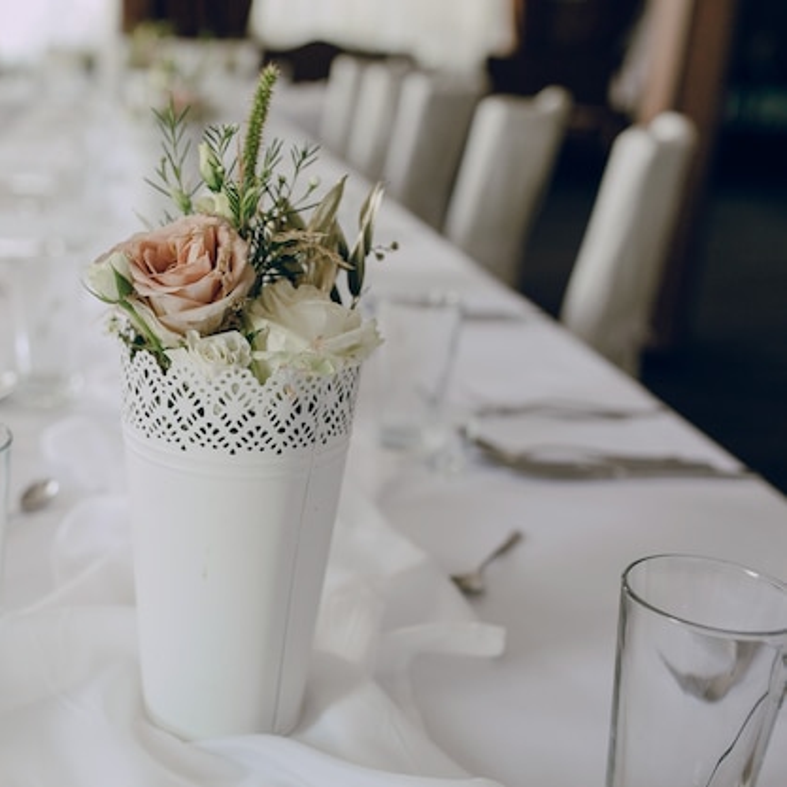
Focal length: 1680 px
hey which is further back, the spot at pixel [576, 552] or the white vase
Tell me briefly.
That's the spot at pixel [576, 552].
What distance is there between the spot at pixel [25, 395] and the white vase at [229, 538]? Tell me briefly.
Around 478 millimetres.
Judging from the image, how far is the spot at pixel [591, 652] from the white chair cover at [629, 238]? Tell me briefly.
Looks like 959 millimetres.
What's the camera depth reading for the spot at pixel [627, 231]? Tell me briefly.
Somewhere near 1788 millimetres.
How far into the scene is the white chair cover at [629, 238], counting from the camera? Tell me briefly.
1792 millimetres.
How much distance separates the camera from the spot at pixel [25, 395]? Tell me briefly.
Its depth is about 1235 millimetres.
